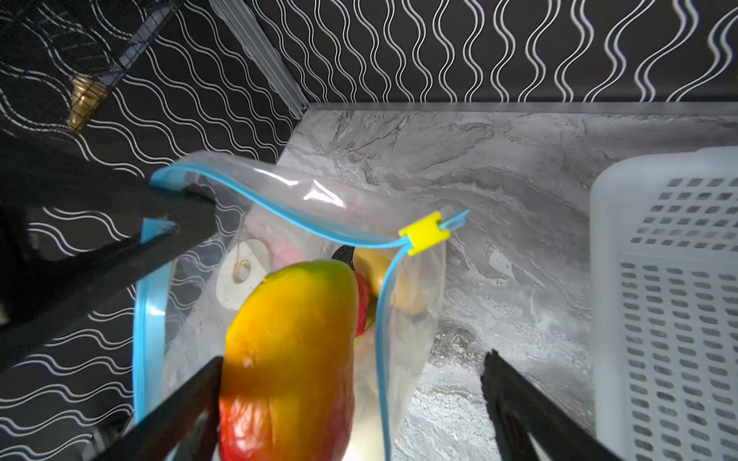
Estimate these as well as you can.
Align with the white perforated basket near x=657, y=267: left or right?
Hmm, right.
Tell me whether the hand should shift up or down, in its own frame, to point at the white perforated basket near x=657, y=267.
It's down.
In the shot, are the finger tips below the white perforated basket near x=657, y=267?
Yes.
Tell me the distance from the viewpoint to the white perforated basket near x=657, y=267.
24.6 centimeters from the camera.
